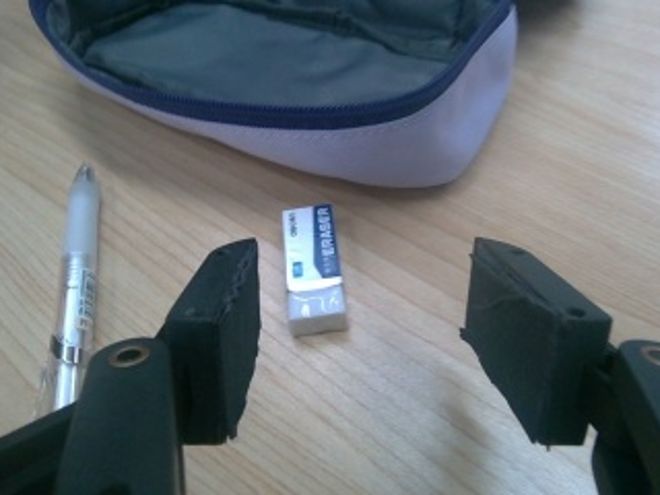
**Need depth of the point at (632, 295) from the camera. Answer in cm.**
13.7

**From this vantage point, how far off is the point at (267, 67), in cm?**
21.9

**How far off is the point at (190, 21) from whoever took this picture, in cm?**
25.1

**distance camera the point at (265, 236)
Answer in cm.**
16.5

**Guess how far the point at (374, 246) is from the lens. Answer in cm.**
15.7

**What is the distance between the camera and the point at (262, 213), in cm?**
17.2

**From the camera, how far is the point at (411, 186), in cm?**
15.8

